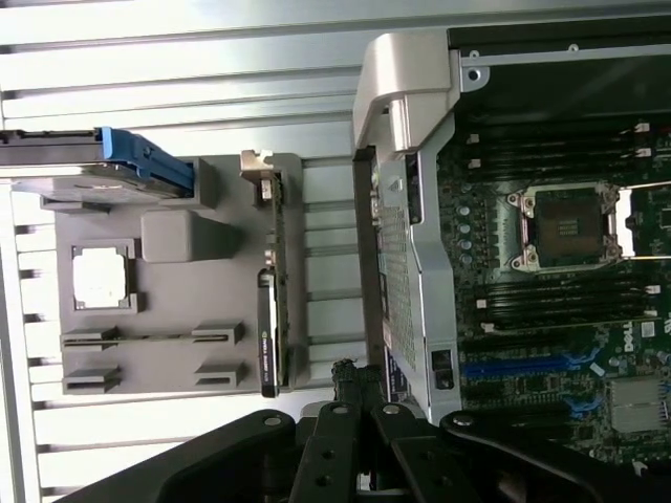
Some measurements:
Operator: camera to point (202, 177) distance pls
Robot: 33 centimetres
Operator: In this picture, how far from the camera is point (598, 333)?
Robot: 36 centimetres
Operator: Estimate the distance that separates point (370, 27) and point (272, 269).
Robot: 24 centimetres
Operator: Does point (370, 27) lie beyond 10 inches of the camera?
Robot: yes
